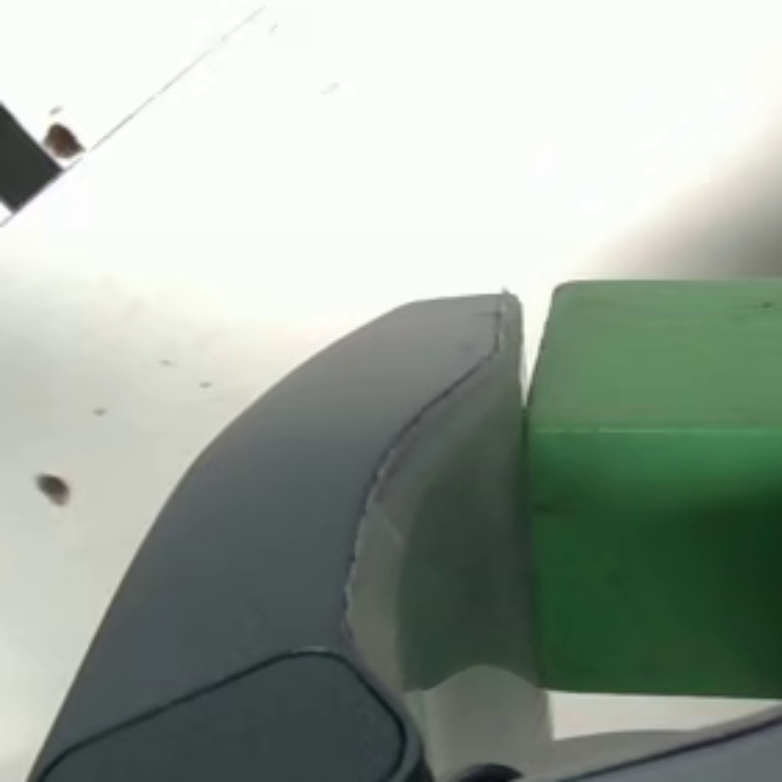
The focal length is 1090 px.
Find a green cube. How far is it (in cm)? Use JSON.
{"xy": [664, 433], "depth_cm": 11.1}
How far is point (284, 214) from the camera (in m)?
0.251
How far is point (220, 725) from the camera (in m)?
0.072
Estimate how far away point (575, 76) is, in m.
0.224
